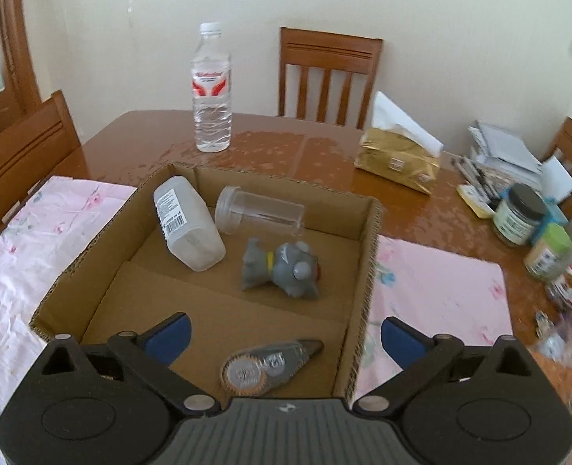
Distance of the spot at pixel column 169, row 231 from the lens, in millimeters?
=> 251
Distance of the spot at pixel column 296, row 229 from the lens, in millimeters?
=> 288
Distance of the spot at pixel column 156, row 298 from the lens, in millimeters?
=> 264
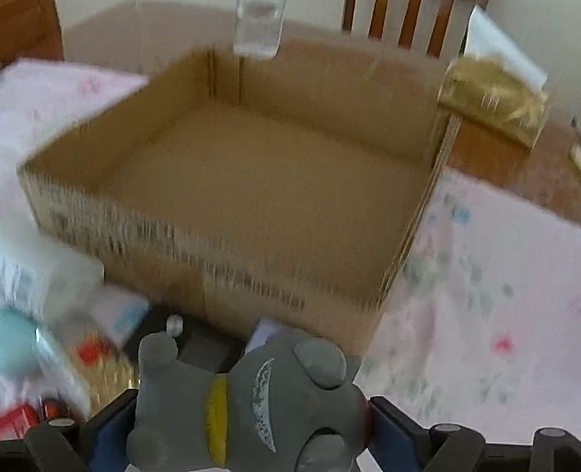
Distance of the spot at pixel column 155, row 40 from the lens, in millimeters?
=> 626
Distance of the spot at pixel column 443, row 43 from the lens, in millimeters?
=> 1174
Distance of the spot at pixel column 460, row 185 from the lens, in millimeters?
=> 438
